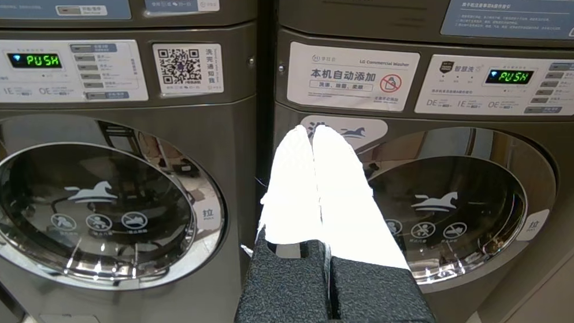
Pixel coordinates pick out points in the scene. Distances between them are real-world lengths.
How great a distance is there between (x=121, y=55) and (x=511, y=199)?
0.821 m

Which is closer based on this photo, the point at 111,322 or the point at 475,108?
the point at 475,108

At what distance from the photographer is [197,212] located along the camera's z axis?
0.823m

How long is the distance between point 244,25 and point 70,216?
57.0 cm

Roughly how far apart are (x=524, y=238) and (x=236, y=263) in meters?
0.705

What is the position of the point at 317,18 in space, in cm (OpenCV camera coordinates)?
(4.2, -20.1, 52.4)

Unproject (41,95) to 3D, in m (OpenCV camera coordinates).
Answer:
(-0.389, -0.105, 0.578)

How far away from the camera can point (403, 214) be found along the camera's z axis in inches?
32.63

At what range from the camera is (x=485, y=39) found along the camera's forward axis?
0.543m

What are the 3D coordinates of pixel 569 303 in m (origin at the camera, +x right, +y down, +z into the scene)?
(0.878, 0.442, 1.178)

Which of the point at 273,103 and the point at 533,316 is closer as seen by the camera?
the point at 273,103

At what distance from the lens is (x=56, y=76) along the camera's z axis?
56.0cm

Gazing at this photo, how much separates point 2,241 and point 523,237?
1.188 meters

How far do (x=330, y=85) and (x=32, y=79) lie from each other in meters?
0.461

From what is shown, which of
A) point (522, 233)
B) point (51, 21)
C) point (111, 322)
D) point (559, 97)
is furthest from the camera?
point (111, 322)

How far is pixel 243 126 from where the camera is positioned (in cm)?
69.1

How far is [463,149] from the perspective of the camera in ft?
2.292

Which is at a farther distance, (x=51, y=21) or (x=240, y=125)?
(x=240, y=125)

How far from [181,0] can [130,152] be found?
1.022 ft

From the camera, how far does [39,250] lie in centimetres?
85.5

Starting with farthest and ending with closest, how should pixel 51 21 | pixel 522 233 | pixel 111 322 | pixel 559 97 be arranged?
pixel 111 322, pixel 522 233, pixel 559 97, pixel 51 21

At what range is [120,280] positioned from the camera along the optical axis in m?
0.946

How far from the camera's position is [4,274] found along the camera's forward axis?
91.4 centimetres
